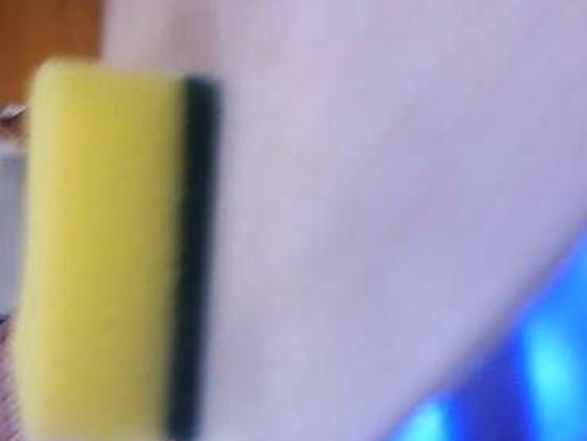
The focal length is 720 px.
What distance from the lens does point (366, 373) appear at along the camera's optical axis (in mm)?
76

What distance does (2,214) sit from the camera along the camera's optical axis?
2.163 feet

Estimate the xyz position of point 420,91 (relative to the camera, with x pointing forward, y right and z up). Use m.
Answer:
(0.068, 0.012, 0.012)

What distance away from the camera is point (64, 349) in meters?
0.134

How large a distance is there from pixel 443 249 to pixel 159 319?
8.5 cm

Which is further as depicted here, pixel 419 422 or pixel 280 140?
pixel 280 140

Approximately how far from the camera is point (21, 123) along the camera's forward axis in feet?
1.394

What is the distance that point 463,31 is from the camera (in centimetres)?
6.2

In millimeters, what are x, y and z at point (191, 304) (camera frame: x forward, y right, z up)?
(141, -20, -16)

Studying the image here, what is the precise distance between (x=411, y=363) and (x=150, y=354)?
0.078 metres

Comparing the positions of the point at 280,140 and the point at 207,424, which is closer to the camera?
the point at 280,140

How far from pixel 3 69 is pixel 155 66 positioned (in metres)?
0.167

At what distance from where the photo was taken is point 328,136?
8.9 cm

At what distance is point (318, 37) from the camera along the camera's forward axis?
0.093 m

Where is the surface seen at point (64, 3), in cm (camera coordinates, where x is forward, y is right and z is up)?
(34.2, -10.8, 10.2)

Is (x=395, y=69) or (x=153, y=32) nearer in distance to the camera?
(x=395, y=69)

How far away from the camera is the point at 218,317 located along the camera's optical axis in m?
0.132

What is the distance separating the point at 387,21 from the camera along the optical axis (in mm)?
76

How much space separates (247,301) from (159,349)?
3.1 cm

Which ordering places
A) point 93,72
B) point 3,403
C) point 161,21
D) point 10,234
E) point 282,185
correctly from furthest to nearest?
point 10,234 → point 3,403 → point 161,21 → point 93,72 → point 282,185

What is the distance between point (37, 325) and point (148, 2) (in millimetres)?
128

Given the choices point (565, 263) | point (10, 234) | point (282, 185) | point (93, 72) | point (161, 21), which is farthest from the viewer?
point (10, 234)

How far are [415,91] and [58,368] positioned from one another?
94mm
